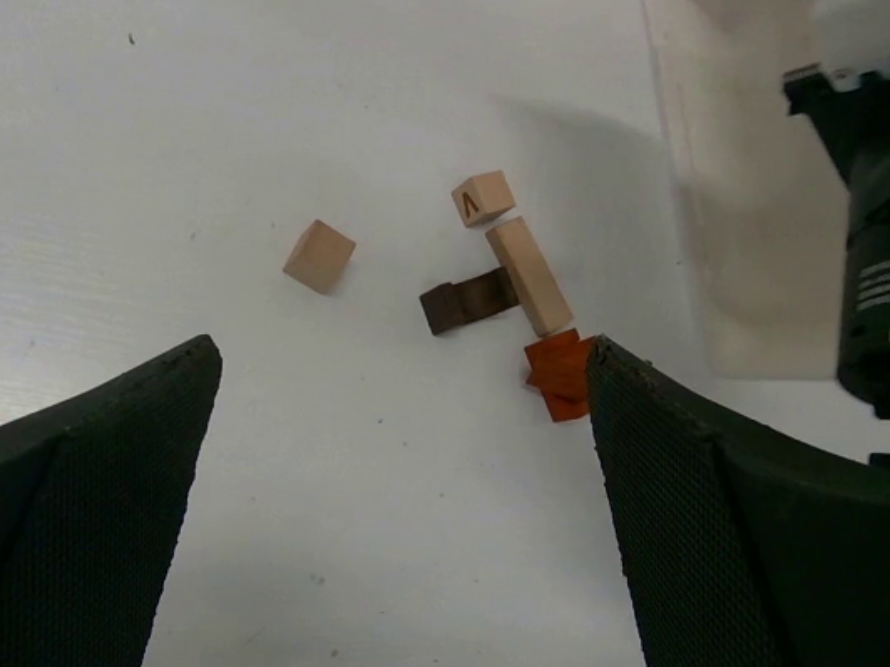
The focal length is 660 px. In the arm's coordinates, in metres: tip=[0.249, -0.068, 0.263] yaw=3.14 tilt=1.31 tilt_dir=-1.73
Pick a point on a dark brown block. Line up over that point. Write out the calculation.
Dark brown block: at (452, 306)
Where the gripper would land: (182, 454)
Error right in the picture ≈ 0.152 m
Error up in the picture ≈ 0.102 m
Picture right, in the arm's axes = (cos(yaw), sin(yaw)) = (cos(3.14), sin(3.14)) = (-1.000, 0.002)
Picture up, in the arm's axes = (-sin(yaw), cos(yaw)) = (-0.002, -1.000)
Move = error right × picture right + error up × picture up = 0.152 × (-1.000, 0.002) + 0.102 × (-0.002, -1.000) = (-0.152, -0.102) m
Goal = tip + move = (0.249, -0.068) + (-0.152, -0.102) = (0.097, -0.170) m
Distance to move = √((-0.152)² + (-0.102)²) = 0.183 m
Lined up to begin with (within 0.02 m)? 0.183 ≥ 0.02, so no
